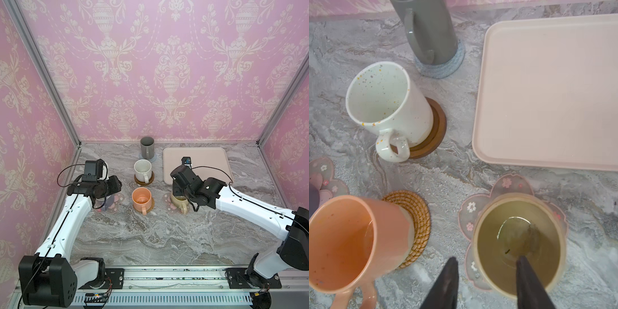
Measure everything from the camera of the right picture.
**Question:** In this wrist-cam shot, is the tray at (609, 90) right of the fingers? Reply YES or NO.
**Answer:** YES.

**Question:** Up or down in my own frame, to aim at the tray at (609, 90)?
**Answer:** Up.

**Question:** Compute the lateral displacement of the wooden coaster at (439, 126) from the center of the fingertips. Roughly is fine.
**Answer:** 75 millimetres left.

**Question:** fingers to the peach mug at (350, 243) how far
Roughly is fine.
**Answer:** 257 millimetres.

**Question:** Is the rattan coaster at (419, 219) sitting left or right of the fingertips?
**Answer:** Left.

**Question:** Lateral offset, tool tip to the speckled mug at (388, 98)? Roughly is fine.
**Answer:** 153 millimetres left.

